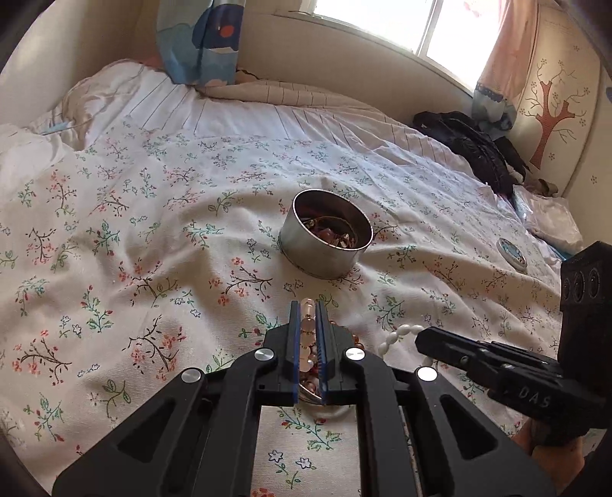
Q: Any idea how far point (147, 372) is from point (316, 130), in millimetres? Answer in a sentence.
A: A straight line from point (147, 372) to point (316, 130) would be 635 mm long.
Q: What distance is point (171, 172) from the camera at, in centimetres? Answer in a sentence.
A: The range from the camera to point (171, 172) is 32.4 cm.
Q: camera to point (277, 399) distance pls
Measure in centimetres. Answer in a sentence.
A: Point (277, 399) has a depth from the camera of 6.6 cm.
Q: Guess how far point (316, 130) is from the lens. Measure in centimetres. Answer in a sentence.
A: Point (316, 130) lies at roughly 58.5 cm from the camera.
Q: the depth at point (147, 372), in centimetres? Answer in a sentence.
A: Point (147, 372) has a depth from the camera of 12.2 cm.
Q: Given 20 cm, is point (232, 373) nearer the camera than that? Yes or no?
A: yes
